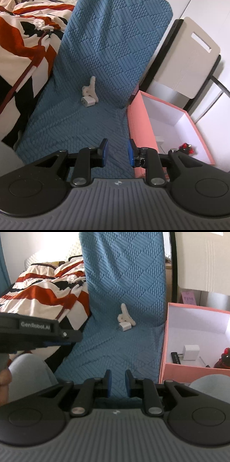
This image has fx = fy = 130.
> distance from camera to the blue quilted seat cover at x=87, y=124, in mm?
461 millimeters
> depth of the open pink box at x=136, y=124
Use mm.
476 millimeters
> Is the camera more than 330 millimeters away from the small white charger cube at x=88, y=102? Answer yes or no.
Yes
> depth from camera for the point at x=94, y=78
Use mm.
508 millimeters
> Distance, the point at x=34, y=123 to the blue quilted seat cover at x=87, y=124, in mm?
189 millimeters
